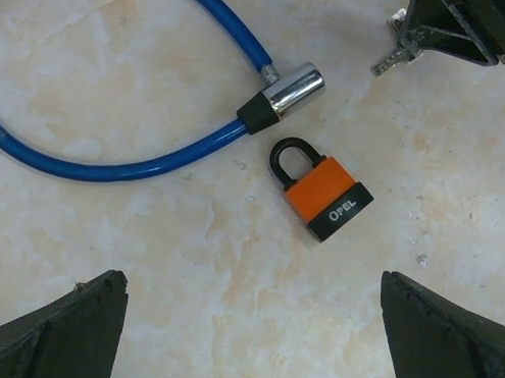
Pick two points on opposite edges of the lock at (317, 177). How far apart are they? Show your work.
True size ≈ 4.2 cm
Opposite edges: (289, 202), (337, 161)
Size in pixels = sqrt((337 - 289)^2 + (202 - 161)^2) = 63 px
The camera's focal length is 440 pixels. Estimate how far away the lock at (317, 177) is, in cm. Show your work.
Distance from the camera = focal length * true size / size in pixels = 440 * 4.2 / 63 = 29.3 cm
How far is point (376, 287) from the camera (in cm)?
30.9
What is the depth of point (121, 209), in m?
0.308
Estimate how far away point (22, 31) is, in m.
0.314
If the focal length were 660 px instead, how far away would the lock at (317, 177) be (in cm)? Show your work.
Distance from the camera = focal length * true size / size in pixels = 660 * 4.2 / 63 = 44.0 cm
